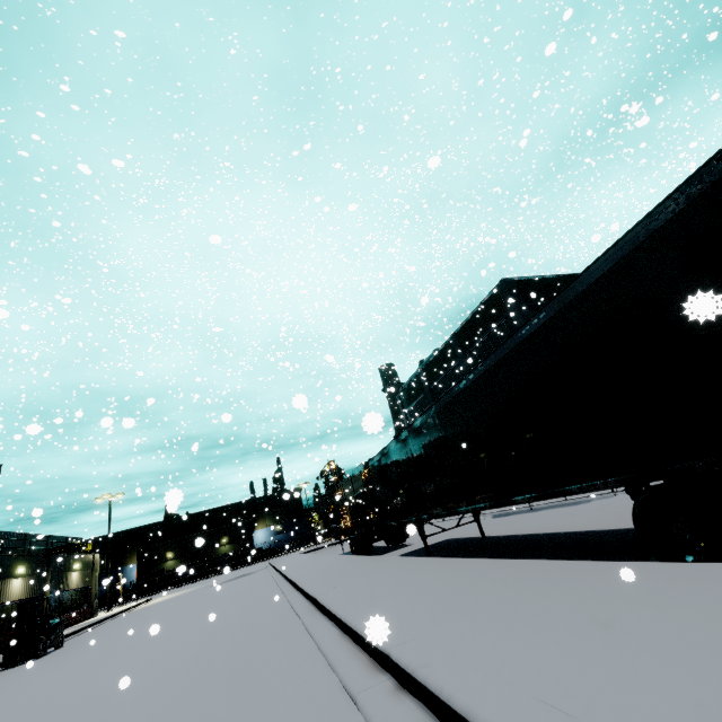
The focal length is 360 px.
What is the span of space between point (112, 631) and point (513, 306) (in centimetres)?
3050

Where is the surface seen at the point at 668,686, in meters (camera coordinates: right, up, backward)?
(1.63, -1.72, -1.91)

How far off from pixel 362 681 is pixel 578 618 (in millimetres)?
2119

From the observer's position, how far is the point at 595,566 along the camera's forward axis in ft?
14.0

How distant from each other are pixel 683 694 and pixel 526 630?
144 cm

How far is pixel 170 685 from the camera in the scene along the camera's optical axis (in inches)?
221

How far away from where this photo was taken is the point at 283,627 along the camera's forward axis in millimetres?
7242

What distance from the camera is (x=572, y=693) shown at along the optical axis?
2.09 metres

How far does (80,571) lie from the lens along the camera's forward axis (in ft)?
97.3

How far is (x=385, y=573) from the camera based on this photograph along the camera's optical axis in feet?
27.3

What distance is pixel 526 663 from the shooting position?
101 inches

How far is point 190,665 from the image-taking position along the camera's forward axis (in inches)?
257

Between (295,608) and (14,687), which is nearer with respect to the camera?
(295,608)

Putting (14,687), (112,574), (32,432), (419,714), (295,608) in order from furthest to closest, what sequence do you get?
(112,574)
(14,687)
(295,608)
(32,432)
(419,714)

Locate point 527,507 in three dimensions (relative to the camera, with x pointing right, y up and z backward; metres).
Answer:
(7.00, -6.15, -15.19)

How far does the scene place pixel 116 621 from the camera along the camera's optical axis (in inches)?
890

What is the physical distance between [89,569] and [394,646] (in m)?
39.6

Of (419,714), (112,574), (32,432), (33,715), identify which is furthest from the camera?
(112,574)

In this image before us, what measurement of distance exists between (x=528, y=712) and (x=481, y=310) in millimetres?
31223

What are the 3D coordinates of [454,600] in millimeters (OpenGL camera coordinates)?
(1180, -3040, -4578)

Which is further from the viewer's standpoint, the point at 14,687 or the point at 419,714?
the point at 14,687

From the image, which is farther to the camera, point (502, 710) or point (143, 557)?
point (143, 557)

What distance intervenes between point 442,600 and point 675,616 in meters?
2.74
